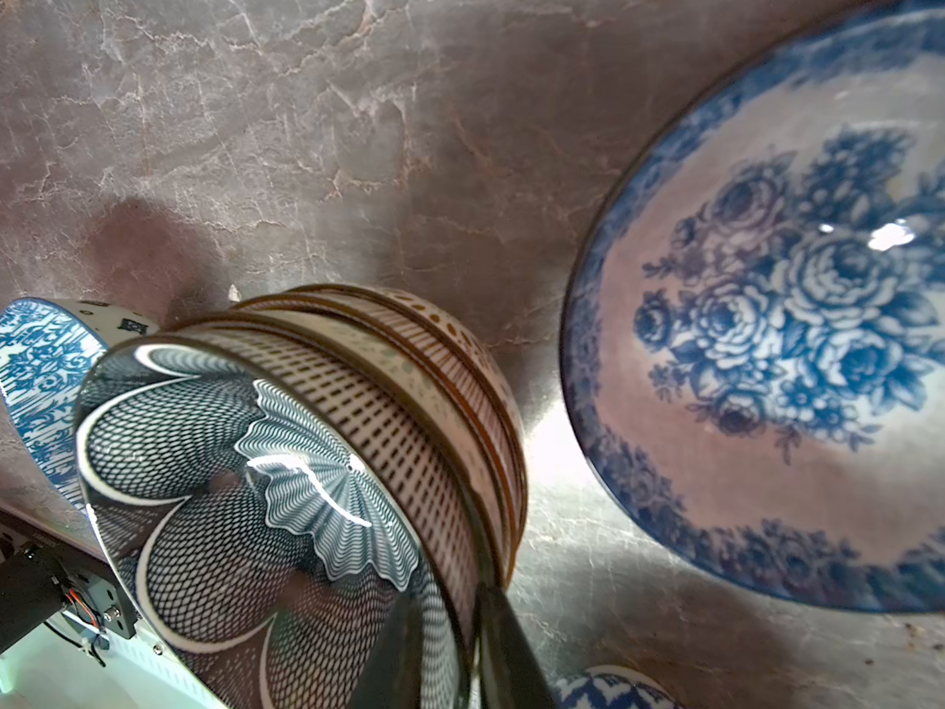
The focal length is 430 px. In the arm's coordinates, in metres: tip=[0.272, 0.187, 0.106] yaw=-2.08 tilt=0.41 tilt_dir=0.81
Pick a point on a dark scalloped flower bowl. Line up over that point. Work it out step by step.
Dark scalloped flower bowl: pixel (261, 485)
Going straight down, the gripper lands at: (538, 419)
Error right in the image ≈ -0.084 m
Error up in the image ≈ -0.011 m
Image right, in the arm's axes = (cos(yaw), sin(yaw)) = (cos(-2.08), sin(-2.08)) = (-0.487, -0.873)
Image up, in the arm's axes = (-sin(yaw), cos(yaw)) = (0.873, -0.487)
Move = error right × image right + error up × image up = -0.084 × (-0.487, -0.873) + (-0.011) × (0.873, -0.487) = (0.031, 0.079) m
Goal = tip + move = (0.272, 0.187) + (0.031, 0.079) = (0.303, 0.266) m
Length of the move = √(0.031² + 0.079²) = 0.085 m
Already lined up (within 0.02 m)? 0.085 ≥ 0.02, so no
